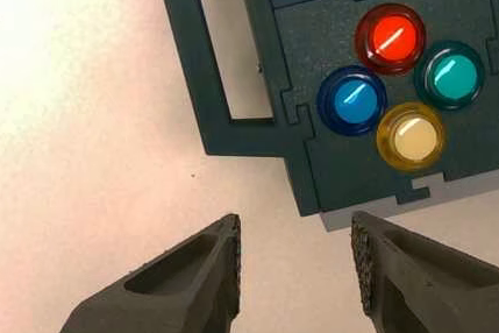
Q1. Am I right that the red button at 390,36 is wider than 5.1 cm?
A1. No

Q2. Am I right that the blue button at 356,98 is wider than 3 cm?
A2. No

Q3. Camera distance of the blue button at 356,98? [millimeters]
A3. 228

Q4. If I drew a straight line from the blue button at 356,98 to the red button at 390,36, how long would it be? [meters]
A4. 0.031

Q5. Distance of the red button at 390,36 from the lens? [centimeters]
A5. 22.4

